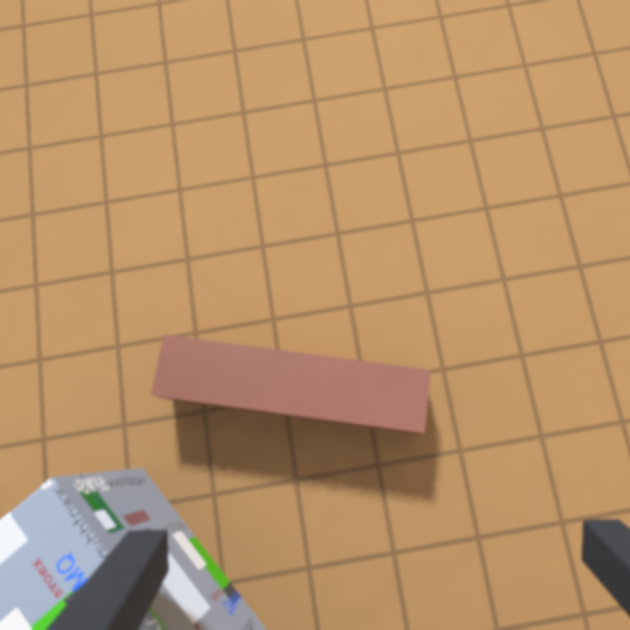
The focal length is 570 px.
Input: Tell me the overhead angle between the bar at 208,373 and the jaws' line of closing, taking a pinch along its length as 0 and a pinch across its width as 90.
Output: 9°
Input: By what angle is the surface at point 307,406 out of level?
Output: 0°
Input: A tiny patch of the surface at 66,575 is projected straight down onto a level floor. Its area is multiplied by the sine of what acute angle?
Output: 90°
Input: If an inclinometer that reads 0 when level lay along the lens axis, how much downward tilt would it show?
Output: 76°
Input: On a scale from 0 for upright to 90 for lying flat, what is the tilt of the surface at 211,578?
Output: 0°
